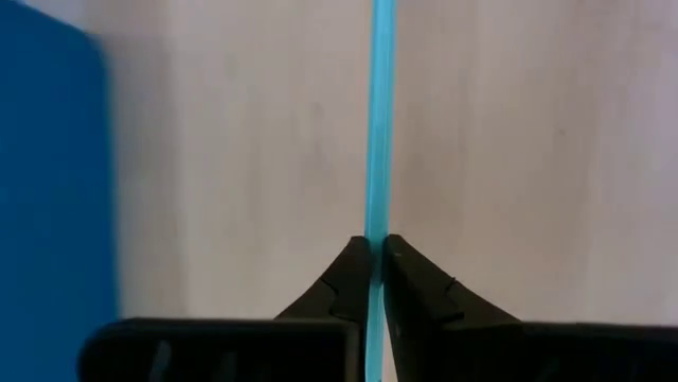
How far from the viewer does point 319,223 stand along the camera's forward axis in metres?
0.16

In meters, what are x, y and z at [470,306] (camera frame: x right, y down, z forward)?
(0.024, 0.021, 0.064)

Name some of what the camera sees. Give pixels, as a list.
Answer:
- light-blue pencil (378, 117)

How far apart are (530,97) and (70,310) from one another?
0.23 m

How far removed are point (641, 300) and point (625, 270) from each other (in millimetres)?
15

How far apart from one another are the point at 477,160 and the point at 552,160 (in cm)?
3.0

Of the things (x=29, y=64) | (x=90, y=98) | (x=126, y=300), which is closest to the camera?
(x=29, y=64)

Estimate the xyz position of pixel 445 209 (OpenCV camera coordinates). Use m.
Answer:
(0.046, 0.007, 0.152)

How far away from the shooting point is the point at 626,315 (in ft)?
0.47

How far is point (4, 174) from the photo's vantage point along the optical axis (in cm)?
13.0

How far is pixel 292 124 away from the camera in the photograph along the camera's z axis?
158mm

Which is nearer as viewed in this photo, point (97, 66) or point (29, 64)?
point (29, 64)

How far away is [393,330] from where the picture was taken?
83 mm

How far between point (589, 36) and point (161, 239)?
0.21m

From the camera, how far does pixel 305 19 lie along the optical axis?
0.15 metres

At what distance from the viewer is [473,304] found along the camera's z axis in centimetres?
6.5

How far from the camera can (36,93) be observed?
0.452ft

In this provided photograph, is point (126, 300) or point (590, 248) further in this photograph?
point (126, 300)
